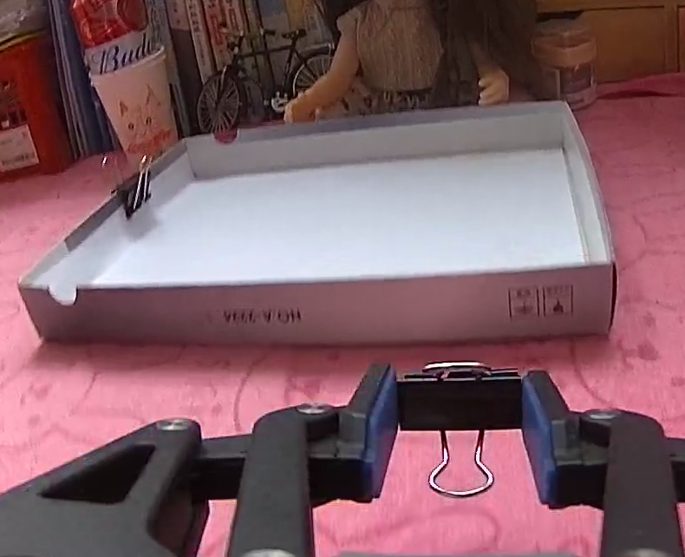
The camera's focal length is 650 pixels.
nearer the camera? the binder clip near [460, 402] or the spot at [210, 252]
Answer:
The binder clip near [460, 402]
nearer the camera? the spot at [438, 93] or the spot at [32, 448]
Answer:
The spot at [32, 448]
nearer the camera? the spot at [136, 410] or the spot at [609, 9]
Answer:
The spot at [136, 410]
distance the spot at [136, 410] and the binder clip near [460, 402]
Answer:
0.182 metres
Work out how far the spot at [159, 202] is from the camera's viewpoint.
Answer:
0.468 metres
From where this photo was taken, how far away is the spot at [170, 195]?
Answer:
0.483 metres
